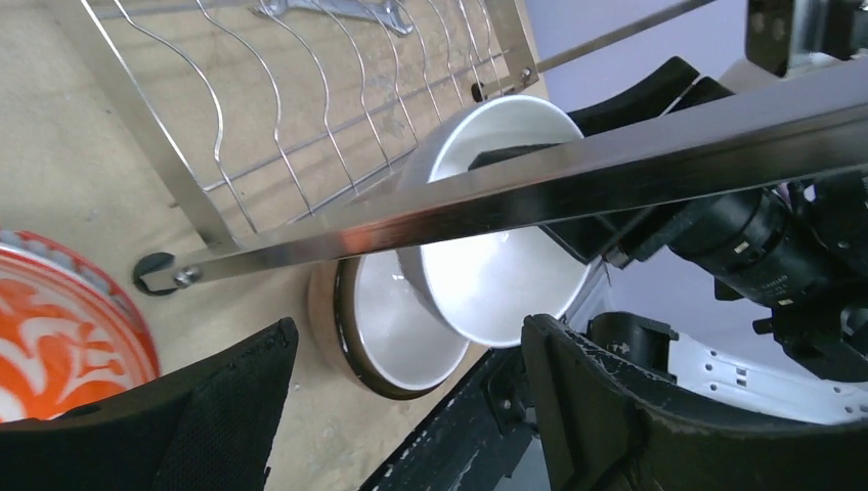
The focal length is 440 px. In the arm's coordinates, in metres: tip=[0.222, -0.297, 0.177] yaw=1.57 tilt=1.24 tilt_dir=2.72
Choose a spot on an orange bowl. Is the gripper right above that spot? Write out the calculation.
Orange bowl: pixel (77, 345)
Where the gripper would land: (205, 331)
Error right in the picture: about -0.077 m
Error up in the picture: about -0.007 m
Picture right, in the arm's axes = (cos(yaw), sin(yaw)) = (cos(1.57), sin(1.57)) = (0.001, 1.000)
Picture up, in the arm's axes = (-sin(yaw), cos(yaw)) = (-1.000, 0.001)
Move = error right * picture right + error up * picture up = -0.077 * (0.001, 1.000) + (-0.007) * (-1.000, 0.001) = (0.007, -0.077) m
New position = tip + move = (0.222, -0.297) + (0.007, -0.077) = (0.229, -0.374) m
Distance to move = sqrt(0.007^2 + (-0.077)^2) = 0.077 m
Lined up (within 0.02 m)? 0.077 >= 0.02, so no
